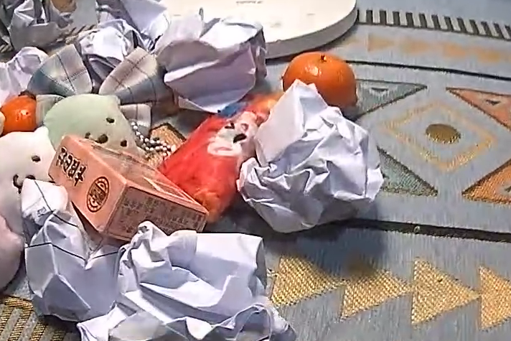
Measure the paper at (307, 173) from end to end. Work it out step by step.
Physical span ≈ 4.9 cm
Endpoints: (267, 223), (350, 121)
Span in the image = √((350 − 267)² + (223 − 121)²) = 132 px
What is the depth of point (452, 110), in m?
0.206
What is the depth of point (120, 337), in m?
0.103
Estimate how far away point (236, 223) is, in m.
0.188
